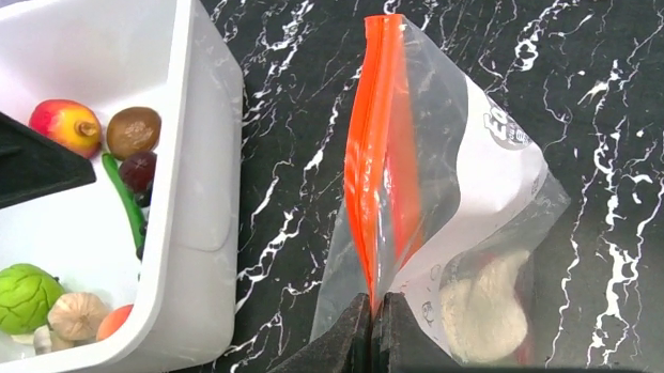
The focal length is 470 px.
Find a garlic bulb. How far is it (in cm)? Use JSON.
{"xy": [77, 314], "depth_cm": 44.8}
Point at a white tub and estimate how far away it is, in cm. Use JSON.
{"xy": [108, 47], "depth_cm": 53.7}
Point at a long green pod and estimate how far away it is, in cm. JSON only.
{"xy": [134, 212], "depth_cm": 51.3}
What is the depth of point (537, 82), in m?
0.469
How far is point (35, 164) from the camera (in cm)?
22.1
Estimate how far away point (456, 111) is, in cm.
15.1
